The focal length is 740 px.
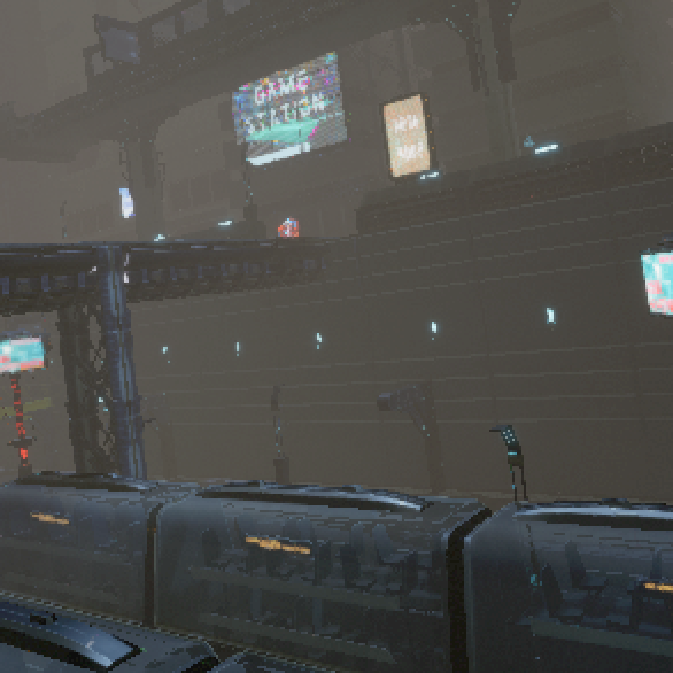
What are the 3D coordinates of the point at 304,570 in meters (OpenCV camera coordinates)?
(-0.72, 5.25, 17.58)

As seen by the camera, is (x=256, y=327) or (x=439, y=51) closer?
(x=256, y=327)

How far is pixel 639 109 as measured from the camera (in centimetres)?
3867

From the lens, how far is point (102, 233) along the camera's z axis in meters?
70.5

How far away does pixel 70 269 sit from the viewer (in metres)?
24.8

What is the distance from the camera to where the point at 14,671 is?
1303cm

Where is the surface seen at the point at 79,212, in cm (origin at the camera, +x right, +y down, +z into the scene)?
(-2552, -1265, 7267)

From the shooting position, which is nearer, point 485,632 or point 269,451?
point 485,632

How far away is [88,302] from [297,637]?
15101 millimetres

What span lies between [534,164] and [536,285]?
5.10 m

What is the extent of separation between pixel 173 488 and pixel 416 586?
2827 centimetres

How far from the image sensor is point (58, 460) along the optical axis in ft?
171

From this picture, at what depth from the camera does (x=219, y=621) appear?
17.3 meters

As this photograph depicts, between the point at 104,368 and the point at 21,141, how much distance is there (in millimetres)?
32157

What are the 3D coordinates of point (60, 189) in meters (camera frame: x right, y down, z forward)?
(-29.73, -16.22, 78.78)

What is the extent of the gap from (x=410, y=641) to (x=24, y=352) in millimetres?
22612

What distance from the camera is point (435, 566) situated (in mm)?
15439

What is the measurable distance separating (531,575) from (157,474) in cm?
3161

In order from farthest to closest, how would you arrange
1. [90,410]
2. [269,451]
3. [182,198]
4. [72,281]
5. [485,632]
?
[182,198]
[269,451]
[90,410]
[72,281]
[485,632]

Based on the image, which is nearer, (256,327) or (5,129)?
(256,327)

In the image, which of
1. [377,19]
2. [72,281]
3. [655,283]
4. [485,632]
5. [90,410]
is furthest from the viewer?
[377,19]

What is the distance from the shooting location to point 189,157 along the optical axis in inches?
2457

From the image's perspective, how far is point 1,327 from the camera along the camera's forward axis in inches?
2148
